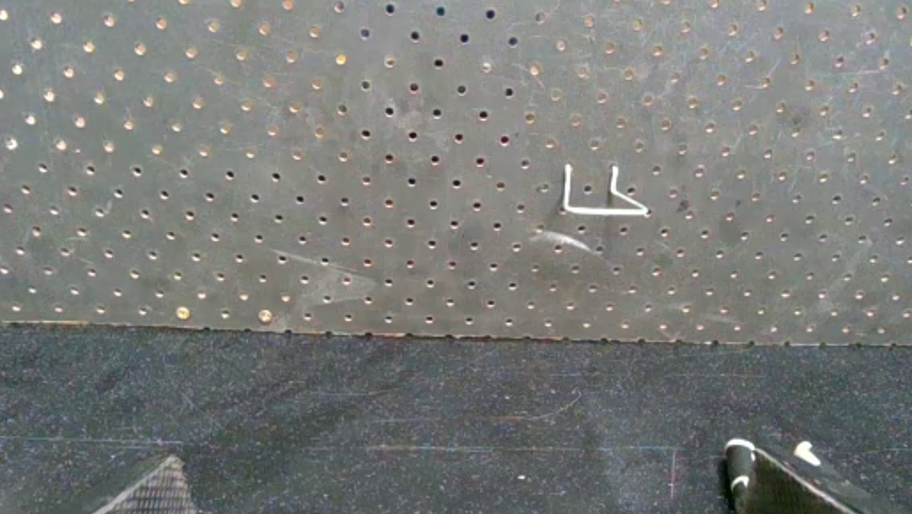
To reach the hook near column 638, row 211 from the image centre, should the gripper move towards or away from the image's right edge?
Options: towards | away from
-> towards
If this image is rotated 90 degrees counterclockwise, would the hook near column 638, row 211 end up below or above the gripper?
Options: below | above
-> above
